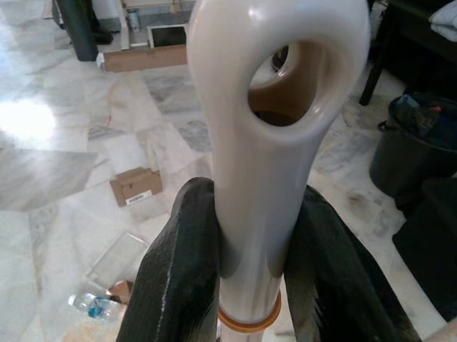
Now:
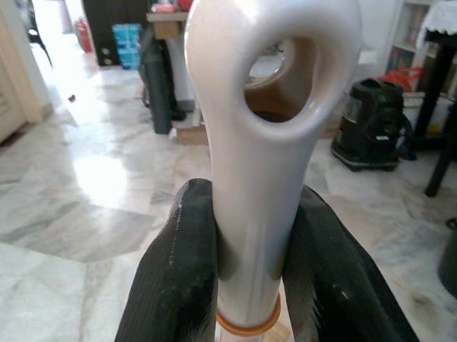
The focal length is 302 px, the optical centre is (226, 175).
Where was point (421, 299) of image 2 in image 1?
[355, 196]
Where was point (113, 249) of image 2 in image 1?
[55, 193]
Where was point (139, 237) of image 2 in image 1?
[82, 177]
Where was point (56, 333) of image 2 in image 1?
[10, 284]
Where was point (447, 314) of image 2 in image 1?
[376, 205]
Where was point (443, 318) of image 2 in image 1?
[372, 209]
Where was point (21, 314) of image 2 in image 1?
out of view
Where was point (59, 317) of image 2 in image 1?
[10, 268]
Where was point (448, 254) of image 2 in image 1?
[378, 155]
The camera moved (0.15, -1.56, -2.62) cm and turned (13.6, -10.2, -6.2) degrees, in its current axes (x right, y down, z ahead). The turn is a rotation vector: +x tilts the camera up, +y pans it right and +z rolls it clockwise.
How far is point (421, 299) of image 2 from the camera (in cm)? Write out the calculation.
Same point in image 1: (355, 196)
Lens distortion: small
Without the rotation = (355, 196) rotated by (-13.6, 10.2, 6.2) degrees = (427, 297)
Shift in x = 427 - 421 = 6 px, too small to triangulate
Depth by eye ≈ 92.7 cm
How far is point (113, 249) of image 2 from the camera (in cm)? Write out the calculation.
Same point in image 1: (55, 193)
Lens distortion: small
Without the rotation = (55, 193) rotated by (-13.6, 10.2, 6.2) degrees = (111, 248)
Shift in x = 111 - 113 = -2 px, too small to triangulate
Depth by eye ≈ 112.6 cm
